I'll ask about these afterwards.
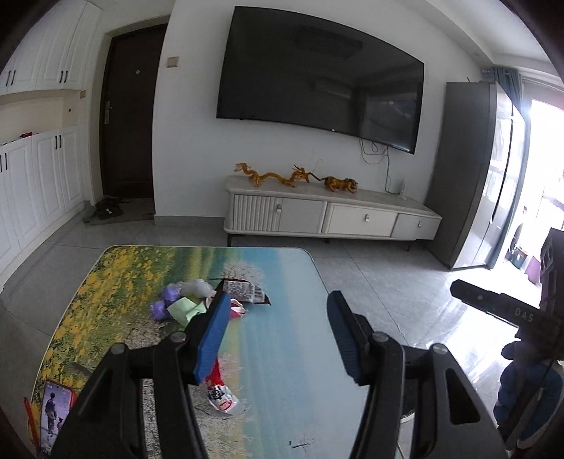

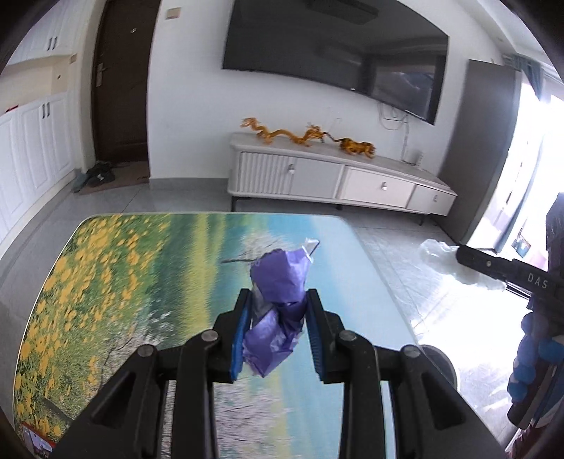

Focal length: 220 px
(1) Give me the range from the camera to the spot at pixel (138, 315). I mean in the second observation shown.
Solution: 217 mm
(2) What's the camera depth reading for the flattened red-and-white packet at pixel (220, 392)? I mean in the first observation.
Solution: 226 mm
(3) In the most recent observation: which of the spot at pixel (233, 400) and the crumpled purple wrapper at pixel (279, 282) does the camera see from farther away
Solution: the spot at pixel (233, 400)
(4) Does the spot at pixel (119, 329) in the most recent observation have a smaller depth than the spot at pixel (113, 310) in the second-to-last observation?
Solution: yes
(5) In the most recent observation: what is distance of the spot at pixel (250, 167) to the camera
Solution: 1097 mm
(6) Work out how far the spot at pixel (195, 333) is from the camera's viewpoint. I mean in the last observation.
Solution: 219 mm
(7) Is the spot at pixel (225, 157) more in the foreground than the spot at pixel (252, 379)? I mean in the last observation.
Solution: no
